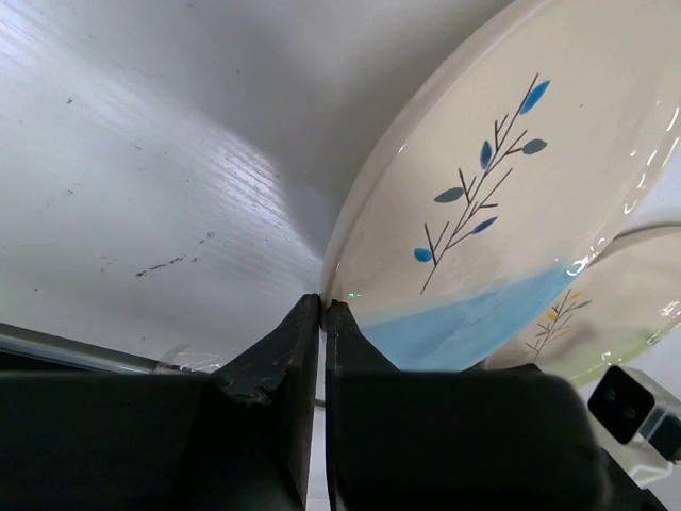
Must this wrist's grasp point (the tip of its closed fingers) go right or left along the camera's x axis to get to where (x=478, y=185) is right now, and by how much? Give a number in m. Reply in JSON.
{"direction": "right", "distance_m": 0.065}

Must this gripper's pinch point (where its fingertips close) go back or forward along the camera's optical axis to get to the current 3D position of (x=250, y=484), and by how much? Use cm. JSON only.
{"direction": "back", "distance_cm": 9.3}

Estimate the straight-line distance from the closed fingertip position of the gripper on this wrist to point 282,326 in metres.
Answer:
0.040

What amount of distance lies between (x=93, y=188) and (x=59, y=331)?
0.085 metres

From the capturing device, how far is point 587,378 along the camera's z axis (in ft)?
1.335

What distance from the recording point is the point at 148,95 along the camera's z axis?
0.136 metres

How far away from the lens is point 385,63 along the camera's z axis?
14.8 centimetres

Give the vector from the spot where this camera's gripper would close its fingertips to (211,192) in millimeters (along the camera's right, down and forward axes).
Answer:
(-45, -43, 17)

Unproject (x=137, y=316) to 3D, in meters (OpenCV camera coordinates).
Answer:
(-0.098, 0.028, 0.201)

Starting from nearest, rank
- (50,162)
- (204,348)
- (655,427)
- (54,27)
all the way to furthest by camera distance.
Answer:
(54,27) < (50,162) < (204,348) < (655,427)

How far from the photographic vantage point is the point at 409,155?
6.00 inches

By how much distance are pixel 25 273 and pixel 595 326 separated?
0.381 meters

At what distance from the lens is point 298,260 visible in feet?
0.658

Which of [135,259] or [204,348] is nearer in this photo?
[135,259]

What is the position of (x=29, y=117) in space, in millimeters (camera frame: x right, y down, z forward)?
(-99, -45, 131)

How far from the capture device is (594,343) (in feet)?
1.182

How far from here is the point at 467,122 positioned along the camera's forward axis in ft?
0.509

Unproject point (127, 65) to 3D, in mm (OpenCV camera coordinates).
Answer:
(-66, -60, 129)

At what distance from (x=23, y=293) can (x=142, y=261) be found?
0.051m

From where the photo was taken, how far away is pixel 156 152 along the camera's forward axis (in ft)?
0.492

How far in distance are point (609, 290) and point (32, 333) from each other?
1.181ft

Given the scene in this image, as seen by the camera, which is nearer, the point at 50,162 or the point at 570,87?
the point at 50,162

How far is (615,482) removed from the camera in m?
0.235

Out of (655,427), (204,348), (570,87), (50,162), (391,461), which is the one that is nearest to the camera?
(391,461)

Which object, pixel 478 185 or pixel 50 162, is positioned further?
pixel 478 185

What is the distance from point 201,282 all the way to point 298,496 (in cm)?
13.2

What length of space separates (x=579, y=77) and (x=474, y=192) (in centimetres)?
5.9
